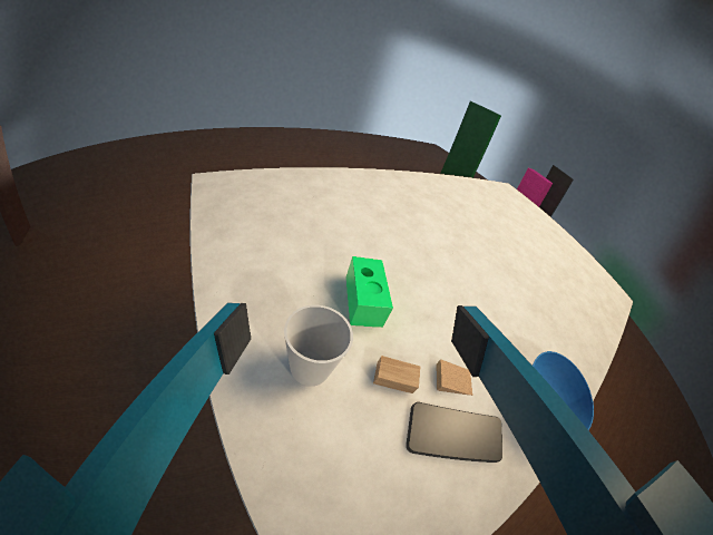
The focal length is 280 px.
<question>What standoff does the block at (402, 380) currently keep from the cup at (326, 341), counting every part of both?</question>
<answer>0.06 metres</answer>
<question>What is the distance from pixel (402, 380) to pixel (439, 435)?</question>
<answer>0.10 metres</answer>
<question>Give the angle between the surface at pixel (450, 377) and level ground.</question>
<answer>14 deg</answer>
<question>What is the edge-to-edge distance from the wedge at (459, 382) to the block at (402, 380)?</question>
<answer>0.04 metres</answer>
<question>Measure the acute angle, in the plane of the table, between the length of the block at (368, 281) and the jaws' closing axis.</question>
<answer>85 deg</answer>
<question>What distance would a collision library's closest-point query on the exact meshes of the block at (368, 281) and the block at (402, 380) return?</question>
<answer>0.07 metres</answer>
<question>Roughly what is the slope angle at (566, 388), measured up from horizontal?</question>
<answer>47 deg</answer>
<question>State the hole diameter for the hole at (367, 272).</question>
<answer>0.02 metres</answer>
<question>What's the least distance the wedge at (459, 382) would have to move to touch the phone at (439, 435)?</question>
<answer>0.03 metres</answer>
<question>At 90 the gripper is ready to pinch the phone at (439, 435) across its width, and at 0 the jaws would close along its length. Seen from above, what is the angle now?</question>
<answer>13 deg</answer>
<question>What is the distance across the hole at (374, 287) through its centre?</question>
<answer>0.03 metres</answer>
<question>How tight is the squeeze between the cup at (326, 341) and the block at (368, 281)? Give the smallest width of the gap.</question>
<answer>0.07 metres</answer>
